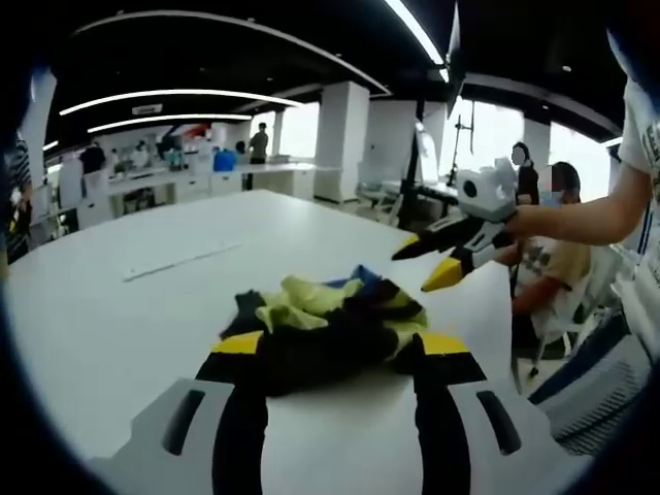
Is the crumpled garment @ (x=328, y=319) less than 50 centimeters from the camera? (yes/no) Yes
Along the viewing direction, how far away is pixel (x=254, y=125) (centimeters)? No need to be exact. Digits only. 543
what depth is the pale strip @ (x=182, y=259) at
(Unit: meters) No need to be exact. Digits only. 0.38
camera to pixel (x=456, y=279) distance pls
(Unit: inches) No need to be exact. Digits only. 8
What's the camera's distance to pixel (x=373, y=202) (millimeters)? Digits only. 3222
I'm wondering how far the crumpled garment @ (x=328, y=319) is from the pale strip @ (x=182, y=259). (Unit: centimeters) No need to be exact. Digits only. 37
